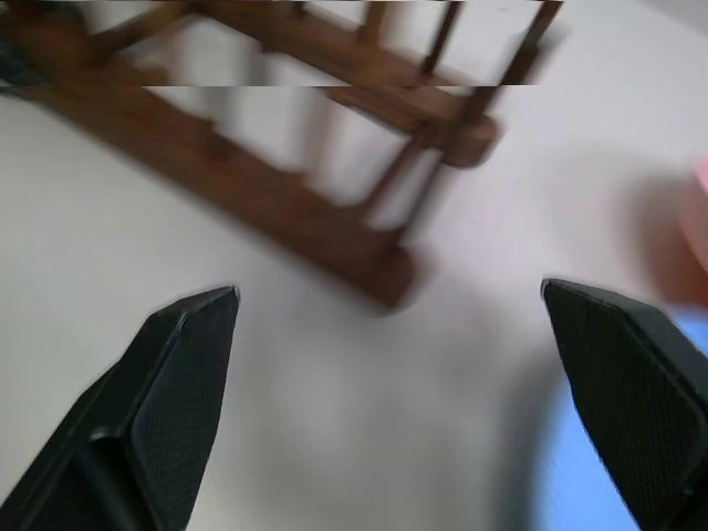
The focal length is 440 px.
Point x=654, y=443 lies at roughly 6.5 cm from the camera.
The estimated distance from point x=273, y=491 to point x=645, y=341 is 11.1 cm.
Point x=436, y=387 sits 16.8 cm from the camera.
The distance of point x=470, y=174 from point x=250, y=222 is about 12.0 cm.
